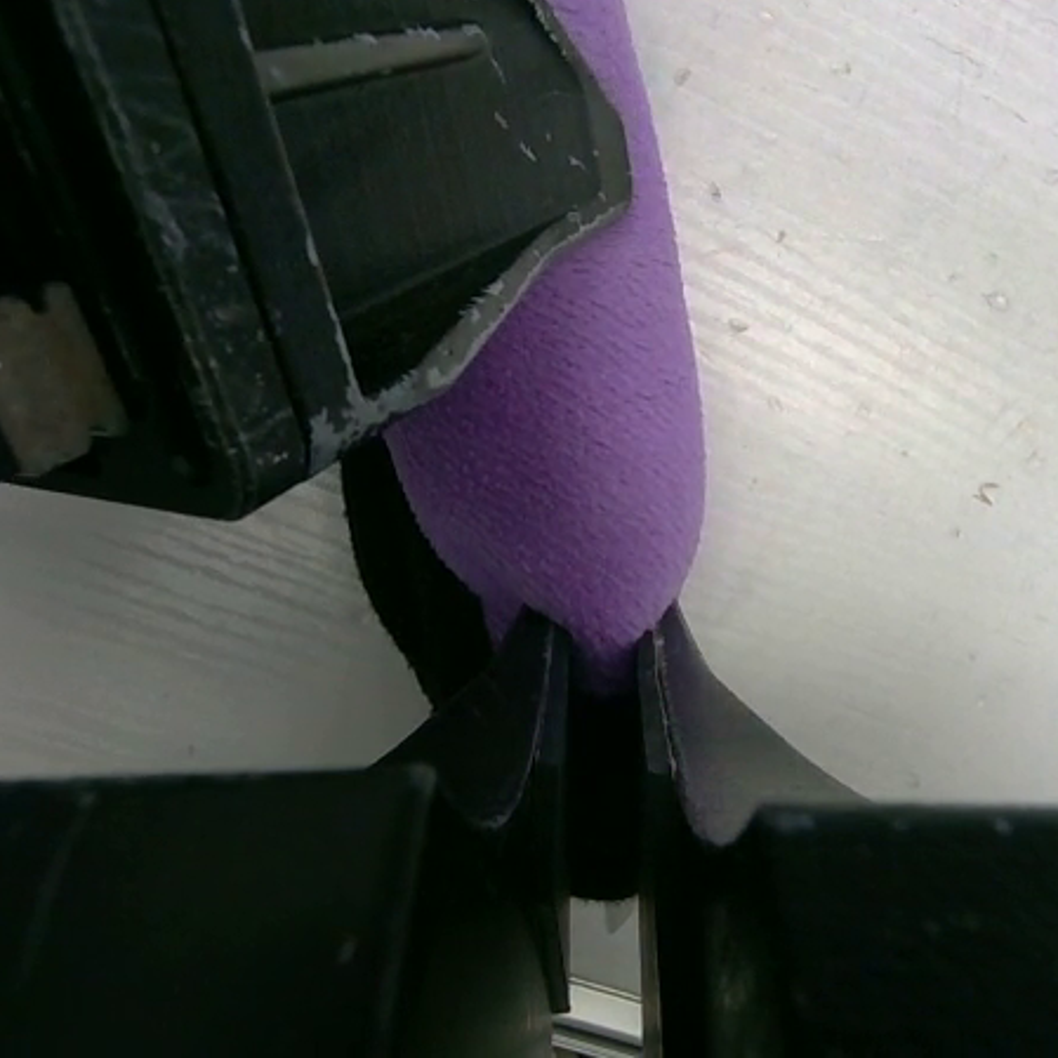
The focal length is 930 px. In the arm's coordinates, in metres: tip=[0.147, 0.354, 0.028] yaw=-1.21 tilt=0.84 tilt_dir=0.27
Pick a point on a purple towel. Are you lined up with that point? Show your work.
Purple towel: at (552, 474)
Spot straight below the gripper: (597, 602)
Offset right in the picture ≈ -0.009 m
Offset up in the picture ≈ 0.024 m
Picture right, in the arm's axes = (cos(yaw), sin(yaw)) = (cos(-1.21), sin(-1.21)) = (0.353, -0.936)
Picture up, in the arm's axes = (-sin(yaw), cos(yaw)) = (0.936, 0.353)
Move = offset right · picture right + offset up · picture up = -0.009 · (0.353, -0.936) + 0.024 · (0.936, 0.353) = (0.019, 0.017) m
Goal = tip + move = (0.147, 0.354) + (0.019, 0.017) = (0.166, 0.371) m
Length of the move = √(0.019² + 0.017²) = 0.025 m
Lined up (within 0.02 m)? 0.025 ≥ 0.02, so no
